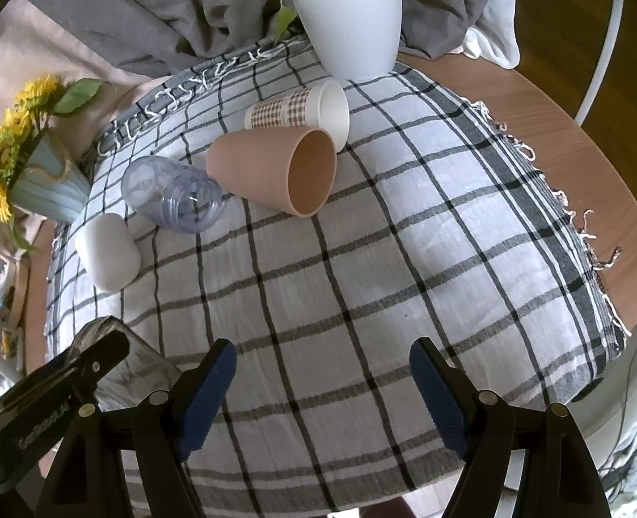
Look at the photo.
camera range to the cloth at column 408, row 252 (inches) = 8.1
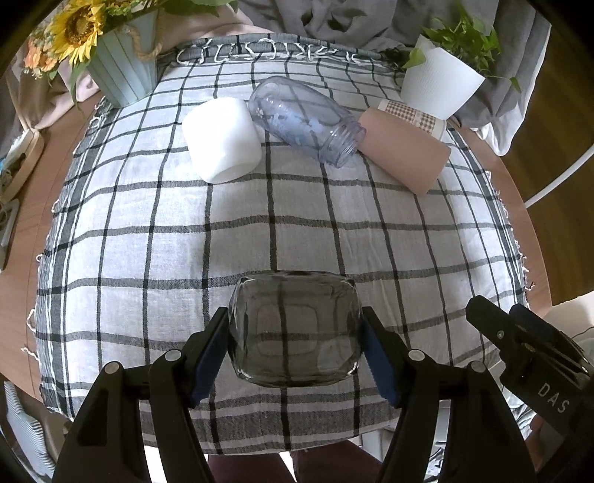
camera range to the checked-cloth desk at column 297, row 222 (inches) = 8.3
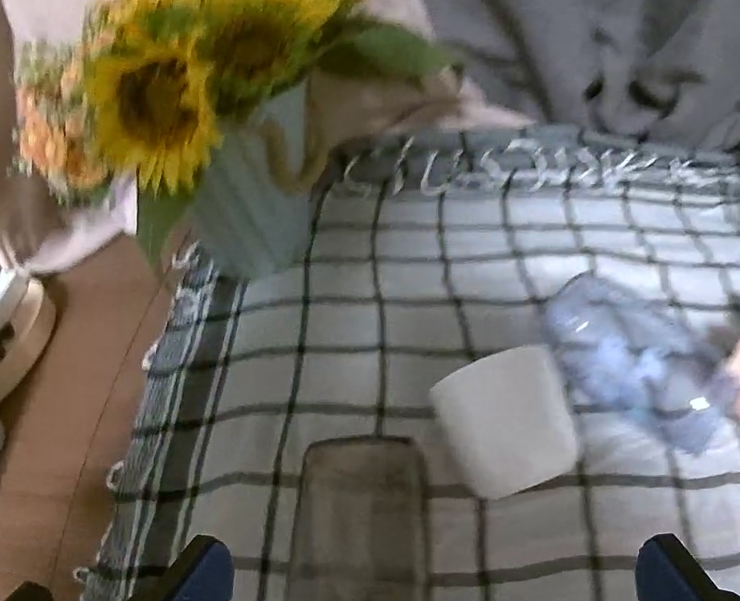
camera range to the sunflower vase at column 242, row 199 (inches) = 14.5
